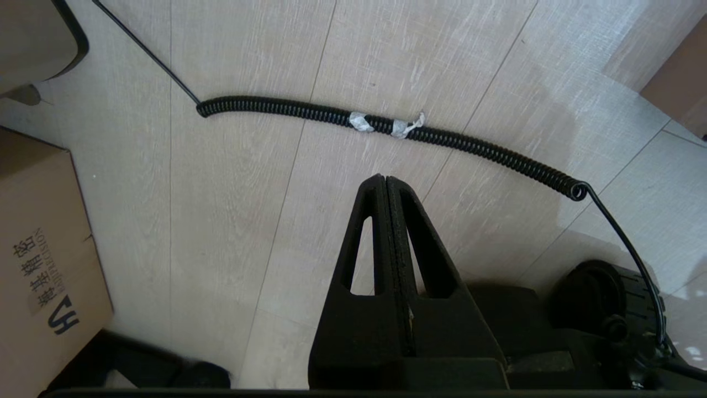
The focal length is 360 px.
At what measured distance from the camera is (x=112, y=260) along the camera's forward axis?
2.634 ft

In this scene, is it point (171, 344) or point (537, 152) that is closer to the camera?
point (537, 152)

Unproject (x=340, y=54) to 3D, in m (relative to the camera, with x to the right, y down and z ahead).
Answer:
(-0.015, -0.182, 0.440)

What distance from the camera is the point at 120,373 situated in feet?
3.038

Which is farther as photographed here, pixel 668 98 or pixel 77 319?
pixel 77 319

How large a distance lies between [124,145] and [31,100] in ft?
0.525

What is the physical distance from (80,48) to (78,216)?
1.155 feet

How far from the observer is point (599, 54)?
381 millimetres

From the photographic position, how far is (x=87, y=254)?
75.7 cm

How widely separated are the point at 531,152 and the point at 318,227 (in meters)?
0.341

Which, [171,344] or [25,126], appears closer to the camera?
[25,126]

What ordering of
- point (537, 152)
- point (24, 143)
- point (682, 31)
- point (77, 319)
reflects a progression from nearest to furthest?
point (682, 31), point (537, 152), point (24, 143), point (77, 319)

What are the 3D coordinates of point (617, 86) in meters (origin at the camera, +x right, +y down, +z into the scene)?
(0.295, -0.129, 0.394)

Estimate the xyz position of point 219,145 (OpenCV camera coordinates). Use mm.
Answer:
(-208, -89, 560)

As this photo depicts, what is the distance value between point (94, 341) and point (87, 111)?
0.711 meters

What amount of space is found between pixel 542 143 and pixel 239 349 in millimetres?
821

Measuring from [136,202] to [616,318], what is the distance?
76.2 centimetres

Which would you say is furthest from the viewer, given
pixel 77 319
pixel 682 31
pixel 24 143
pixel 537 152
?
pixel 77 319

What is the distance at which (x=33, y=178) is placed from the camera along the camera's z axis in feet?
1.904

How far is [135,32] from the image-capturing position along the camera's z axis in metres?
0.483

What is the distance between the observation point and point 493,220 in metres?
0.526

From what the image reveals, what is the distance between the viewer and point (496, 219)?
52.4 cm

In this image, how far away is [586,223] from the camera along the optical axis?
1.631 ft
